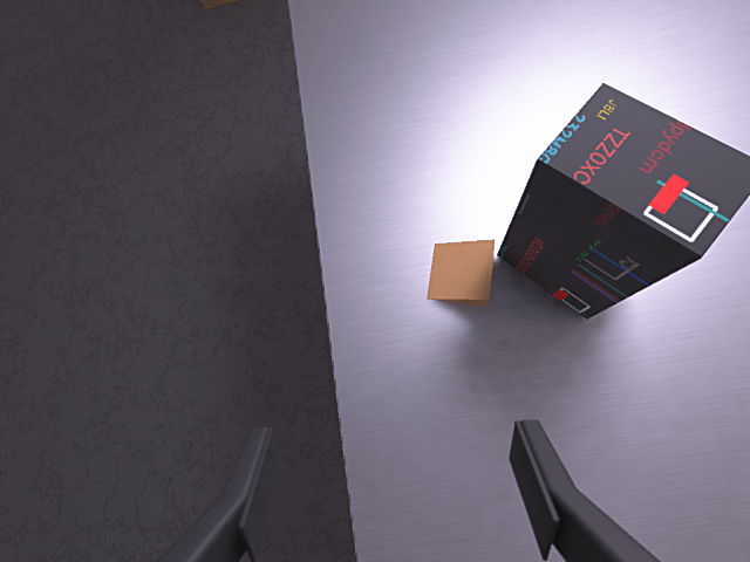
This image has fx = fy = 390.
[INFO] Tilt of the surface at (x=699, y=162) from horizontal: 0°
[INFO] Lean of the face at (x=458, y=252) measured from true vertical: 64°
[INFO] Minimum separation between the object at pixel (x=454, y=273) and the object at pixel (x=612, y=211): 0.5 cm
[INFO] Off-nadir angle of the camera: 19°
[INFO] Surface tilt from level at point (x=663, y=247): 90°
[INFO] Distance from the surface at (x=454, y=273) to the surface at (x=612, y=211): 15.6 cm
